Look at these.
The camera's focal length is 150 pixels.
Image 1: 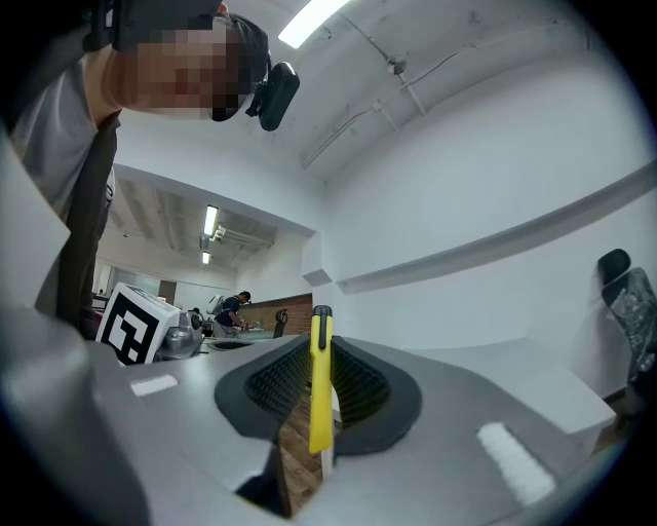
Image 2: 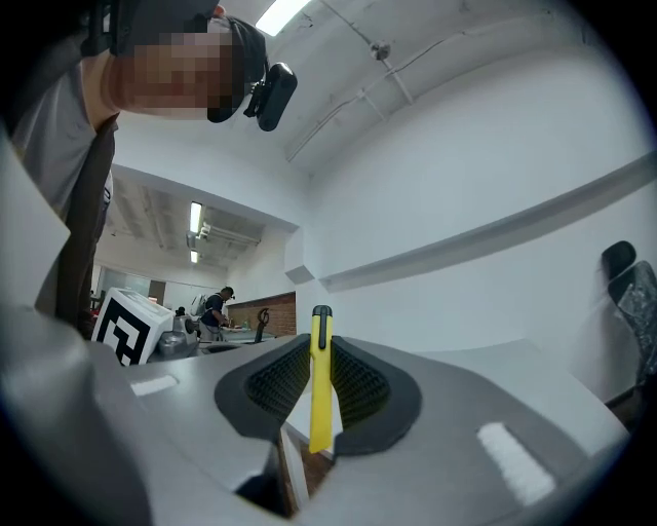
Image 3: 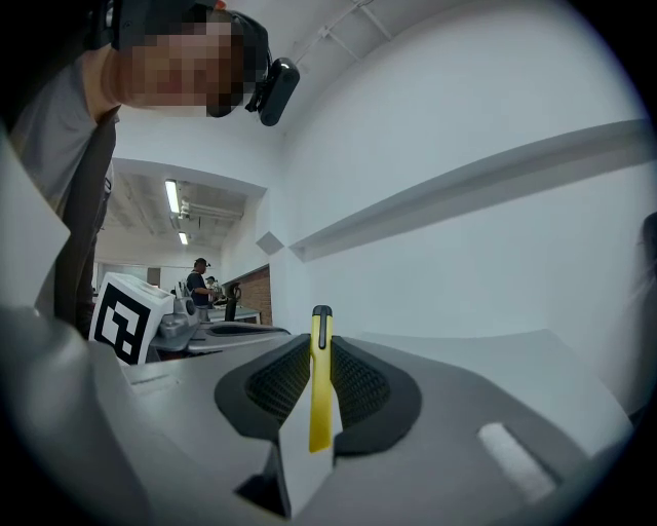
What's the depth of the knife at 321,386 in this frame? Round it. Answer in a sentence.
Judging by eye, the knife at 321,386 is 0.1 m from the camera.
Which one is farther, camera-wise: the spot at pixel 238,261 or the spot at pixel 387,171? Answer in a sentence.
In terms of distance to the camera, between the spot at pixel 238,261 and the spot at pixel 387,171 the larger belongs to the spot at pixel 238,261.
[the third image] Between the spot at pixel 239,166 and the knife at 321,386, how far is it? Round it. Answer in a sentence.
The spot at pixel 239,166 lies at a distance from the knife at 321,386 of about 2.0 m.
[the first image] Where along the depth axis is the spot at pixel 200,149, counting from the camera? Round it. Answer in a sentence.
Seen from the camera, the spot at pixel 200,149 lies at a depth of 1.2 m.
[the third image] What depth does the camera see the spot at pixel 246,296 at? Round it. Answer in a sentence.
The distance between the lens and the spot at pixel 246,296 is 3.3 m.
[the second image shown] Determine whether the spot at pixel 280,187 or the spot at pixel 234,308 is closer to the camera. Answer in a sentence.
Depth-wise, of the spot at pixel 280,187 and the spot at pixel 234,308, the nearer is the spot at pixel 280,187.
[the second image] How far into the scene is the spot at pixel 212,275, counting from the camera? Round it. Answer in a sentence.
From the lens, the spot at pixel 212,275 is about 6.2 m away.
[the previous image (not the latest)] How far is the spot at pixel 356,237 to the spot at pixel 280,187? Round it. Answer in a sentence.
Taking depth into account, the spot at pixel 356,237 and the spot at pixel 280,187 are 1.3 m apart.
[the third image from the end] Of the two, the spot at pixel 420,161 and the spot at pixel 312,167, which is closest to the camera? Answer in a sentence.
When the spot at pixel 420,161 and the spot at pixel 312,167 are compared by distance to the camera, the closer is the spot at pixel 420,161.
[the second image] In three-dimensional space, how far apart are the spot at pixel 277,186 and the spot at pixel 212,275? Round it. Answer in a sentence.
distance from the spot at pixel 277,186 to the spot at pixel 212,275 is roughly 6.6 m
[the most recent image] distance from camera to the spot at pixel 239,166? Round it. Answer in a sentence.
The spot at pixel 239,166 lies at roughly 1.4 m from the camera.
